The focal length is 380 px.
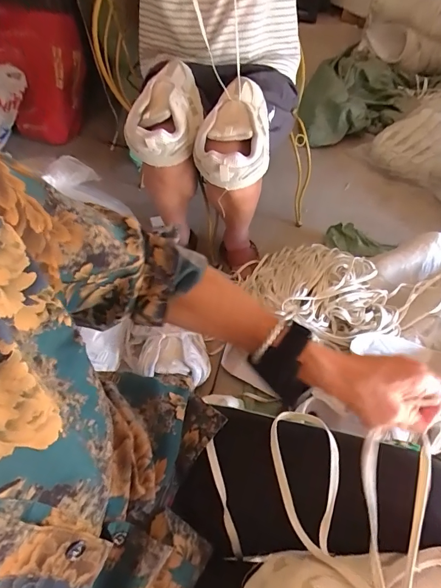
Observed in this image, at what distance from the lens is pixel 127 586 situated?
0.958 ft

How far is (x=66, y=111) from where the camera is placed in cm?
165.3

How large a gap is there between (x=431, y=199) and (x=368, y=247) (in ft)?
1.550

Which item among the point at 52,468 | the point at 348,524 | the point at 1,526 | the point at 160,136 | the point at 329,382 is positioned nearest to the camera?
the point at 1,526

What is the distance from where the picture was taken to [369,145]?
1796 mm

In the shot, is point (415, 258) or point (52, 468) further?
point (415, 258)

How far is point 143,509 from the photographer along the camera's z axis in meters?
0.328

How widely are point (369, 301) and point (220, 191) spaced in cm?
39.6

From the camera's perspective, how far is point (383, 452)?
0.409 meters

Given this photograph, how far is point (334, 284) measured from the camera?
33.40 inches

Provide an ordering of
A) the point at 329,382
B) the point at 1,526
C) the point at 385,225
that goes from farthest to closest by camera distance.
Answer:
the point at 385,225 → the point at 329,382 → the point at 1,526

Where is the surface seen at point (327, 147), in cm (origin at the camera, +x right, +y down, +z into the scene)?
(51.6, -70.3, 181.5)

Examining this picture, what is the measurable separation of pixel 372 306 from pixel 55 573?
74.4cm

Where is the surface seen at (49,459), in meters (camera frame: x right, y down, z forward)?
(-0.106, 0.103, 0.234)

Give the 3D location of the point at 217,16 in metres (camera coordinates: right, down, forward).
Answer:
(-0.005, -0.430, 0.584)

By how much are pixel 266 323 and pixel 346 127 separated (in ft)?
5.233

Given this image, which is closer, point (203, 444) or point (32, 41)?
point (203, 444)

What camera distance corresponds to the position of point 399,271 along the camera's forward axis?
916mm

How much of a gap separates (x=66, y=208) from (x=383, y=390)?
0.284 meters

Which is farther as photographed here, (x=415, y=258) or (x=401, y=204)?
(x=401, y=204)

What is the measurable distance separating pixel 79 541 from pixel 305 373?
8.11 inches

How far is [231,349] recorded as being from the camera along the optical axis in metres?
0.907

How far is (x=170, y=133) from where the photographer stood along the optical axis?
2.328 feet
